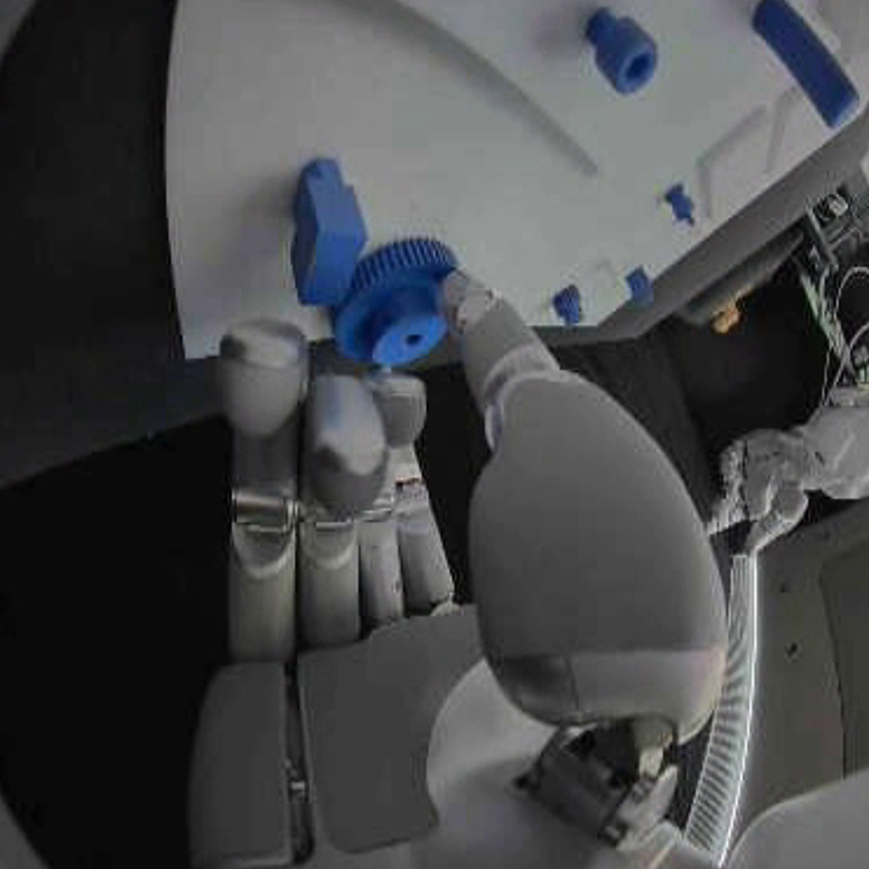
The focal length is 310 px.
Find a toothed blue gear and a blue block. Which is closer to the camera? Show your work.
Toothed blue gear: pixel (389, 312), depth ~ 11.9 cm
Blue block: pixel (331, 235), depth ~ 6.3 cm
Comparison: 6.3 < 11.9
Closer: blue block
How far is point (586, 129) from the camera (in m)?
0.088
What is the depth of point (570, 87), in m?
0.070
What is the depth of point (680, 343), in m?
2.204
